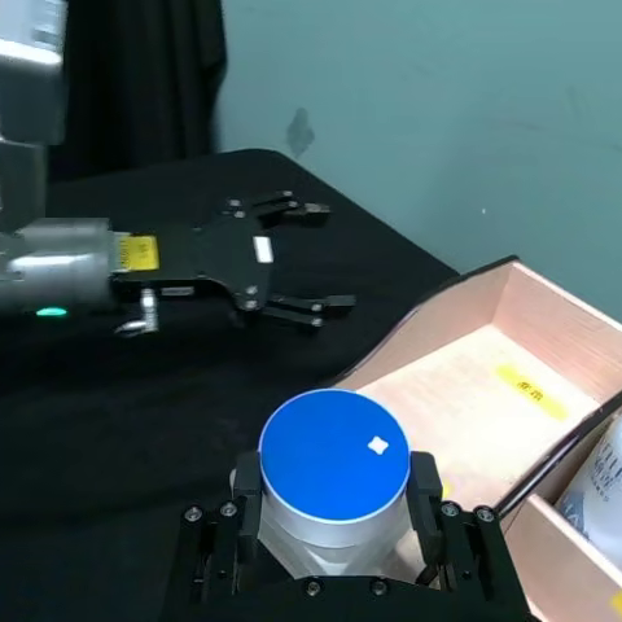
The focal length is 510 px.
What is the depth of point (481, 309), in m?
0.348
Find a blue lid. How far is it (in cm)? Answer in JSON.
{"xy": [333, 447], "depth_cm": 15.4}
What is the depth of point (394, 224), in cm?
64.4
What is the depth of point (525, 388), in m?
0.322
